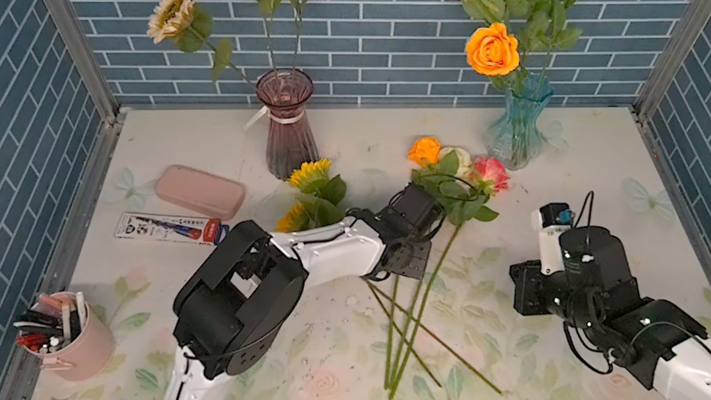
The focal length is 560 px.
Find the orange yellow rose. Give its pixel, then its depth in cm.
(491, 50), 82.7 cm
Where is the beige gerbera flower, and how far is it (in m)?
(175, 18), 0.766 m
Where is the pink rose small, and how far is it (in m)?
(490, 176), 1.067 m
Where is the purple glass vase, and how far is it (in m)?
(287, 91), 1.011 m
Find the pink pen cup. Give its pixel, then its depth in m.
(76, 339), 0.790 m
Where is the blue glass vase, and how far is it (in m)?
(516, 138), 1.083 m
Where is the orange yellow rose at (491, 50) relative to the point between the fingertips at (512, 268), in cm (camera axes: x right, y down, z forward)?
-3.5, -32.4, -1.2
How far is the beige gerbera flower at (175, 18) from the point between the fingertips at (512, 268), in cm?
60.1
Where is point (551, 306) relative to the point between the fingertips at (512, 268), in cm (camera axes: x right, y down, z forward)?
1.3, 2.1, -13.0
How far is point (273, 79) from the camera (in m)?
0.992
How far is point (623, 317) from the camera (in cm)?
60.5
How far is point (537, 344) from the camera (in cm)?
90.4
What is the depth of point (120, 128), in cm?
121.1
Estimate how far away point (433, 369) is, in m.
0.875
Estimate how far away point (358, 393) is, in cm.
85.3
